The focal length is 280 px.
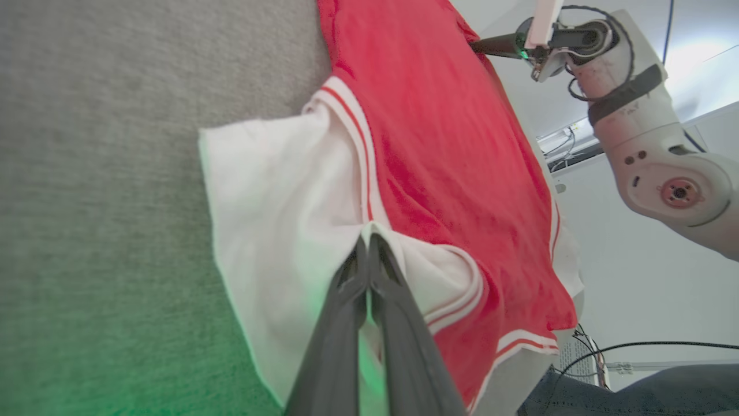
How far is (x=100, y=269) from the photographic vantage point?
0.070 metres

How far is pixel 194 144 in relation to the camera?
0.091m

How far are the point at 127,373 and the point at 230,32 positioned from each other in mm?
116

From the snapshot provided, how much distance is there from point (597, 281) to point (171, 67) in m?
1.519

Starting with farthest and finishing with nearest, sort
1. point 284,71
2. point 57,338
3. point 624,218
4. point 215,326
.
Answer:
point 624,218, point 284,71, point 215,326, point 57,338

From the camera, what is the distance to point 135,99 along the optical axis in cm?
8.3

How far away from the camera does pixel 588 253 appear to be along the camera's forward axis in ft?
3.870

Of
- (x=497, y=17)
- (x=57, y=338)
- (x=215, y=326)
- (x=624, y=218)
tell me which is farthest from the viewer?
(x=624, y=218)

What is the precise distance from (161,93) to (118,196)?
1.36 inches

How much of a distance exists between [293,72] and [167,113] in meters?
0.060

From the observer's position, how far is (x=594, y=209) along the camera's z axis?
1.185 metres

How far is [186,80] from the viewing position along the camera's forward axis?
0.094 m

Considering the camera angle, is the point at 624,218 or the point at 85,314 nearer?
the point at 85,314

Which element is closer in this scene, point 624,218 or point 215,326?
point 215,326

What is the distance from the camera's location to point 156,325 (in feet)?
0.247

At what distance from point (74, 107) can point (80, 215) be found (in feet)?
0.097

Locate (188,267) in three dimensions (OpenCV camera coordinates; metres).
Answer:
(-0.052, 0.020, 0.083)

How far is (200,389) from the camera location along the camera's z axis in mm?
80

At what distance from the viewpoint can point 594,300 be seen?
1.158m

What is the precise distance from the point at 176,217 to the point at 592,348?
57.62 inches

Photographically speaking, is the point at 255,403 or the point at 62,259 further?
the point at 255,403

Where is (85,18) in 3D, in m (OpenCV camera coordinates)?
(-0.083, -0.054, 0.079)

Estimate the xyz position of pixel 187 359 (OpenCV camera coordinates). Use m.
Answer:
(-0.051, 0.045, 0.079)
